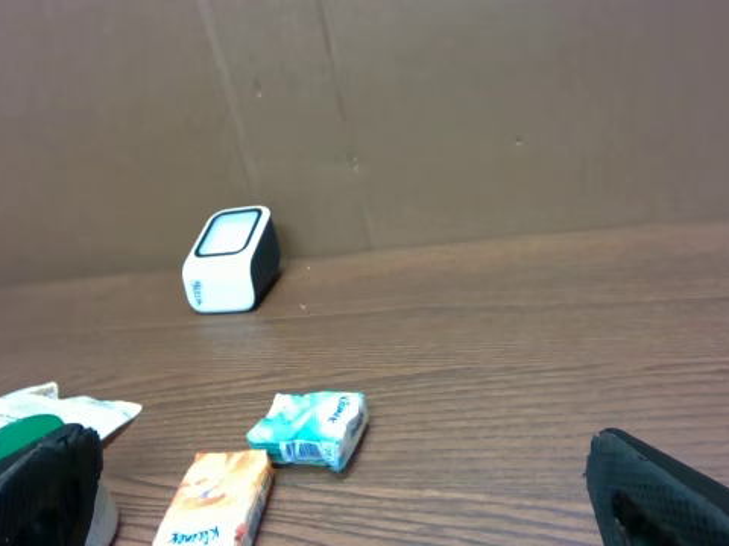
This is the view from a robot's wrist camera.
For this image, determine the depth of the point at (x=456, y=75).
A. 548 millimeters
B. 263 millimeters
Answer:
A
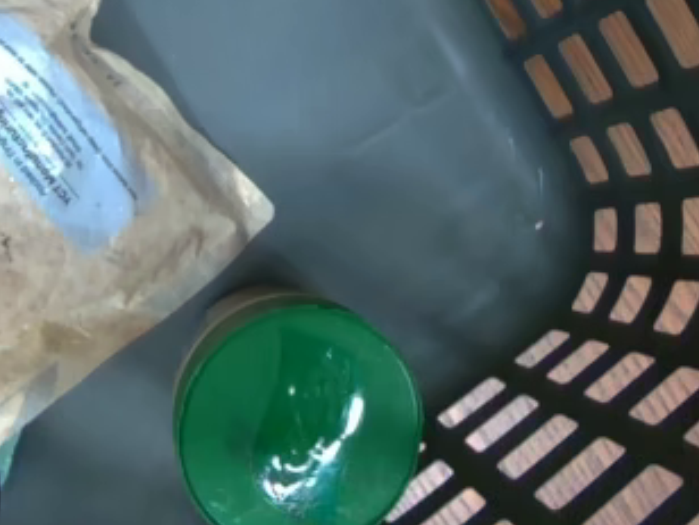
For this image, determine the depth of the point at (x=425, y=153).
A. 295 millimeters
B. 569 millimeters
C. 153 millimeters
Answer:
A
